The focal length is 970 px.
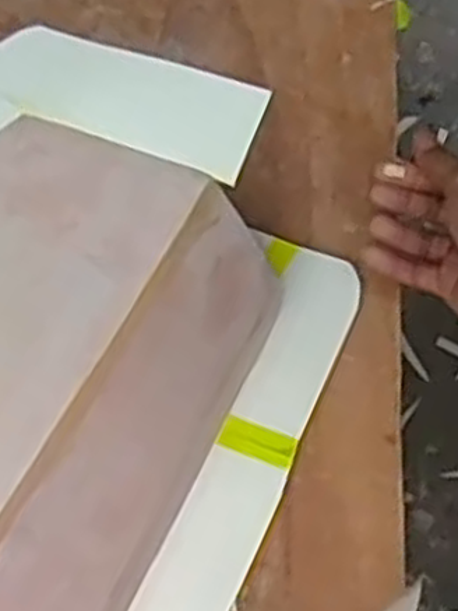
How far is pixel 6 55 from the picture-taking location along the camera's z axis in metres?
0.521

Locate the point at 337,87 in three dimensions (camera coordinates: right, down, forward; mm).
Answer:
(77, -155, 680)

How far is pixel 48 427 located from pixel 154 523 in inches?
3.33

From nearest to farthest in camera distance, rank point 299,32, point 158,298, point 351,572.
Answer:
point 158,298 < point 351,572 < point 299,32

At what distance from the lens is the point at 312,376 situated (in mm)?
566

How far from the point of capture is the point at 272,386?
22.47 inches

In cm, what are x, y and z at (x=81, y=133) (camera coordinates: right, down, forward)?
(-7.6, -8.9, 50.4)

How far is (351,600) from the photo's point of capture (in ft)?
1.650

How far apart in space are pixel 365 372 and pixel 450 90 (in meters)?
0.526

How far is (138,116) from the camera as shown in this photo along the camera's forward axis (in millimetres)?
498

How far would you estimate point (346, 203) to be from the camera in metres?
0.630

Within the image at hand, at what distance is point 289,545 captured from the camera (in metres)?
0.529

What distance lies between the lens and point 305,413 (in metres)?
0.555

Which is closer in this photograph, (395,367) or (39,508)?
(39,508)

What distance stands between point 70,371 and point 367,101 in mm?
331

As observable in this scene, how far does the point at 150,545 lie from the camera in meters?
0.478

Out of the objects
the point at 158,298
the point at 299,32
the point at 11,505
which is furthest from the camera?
the point at 299,32

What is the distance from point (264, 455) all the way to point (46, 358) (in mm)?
152

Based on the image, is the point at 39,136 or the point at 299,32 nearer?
the point at 39,136

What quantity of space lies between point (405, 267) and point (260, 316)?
9.2cm

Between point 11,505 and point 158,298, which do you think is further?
point 158,298

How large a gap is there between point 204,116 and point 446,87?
0.578 metres

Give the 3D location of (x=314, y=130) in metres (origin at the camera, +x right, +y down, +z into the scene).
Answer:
(0.059, -0.121, 0.664)
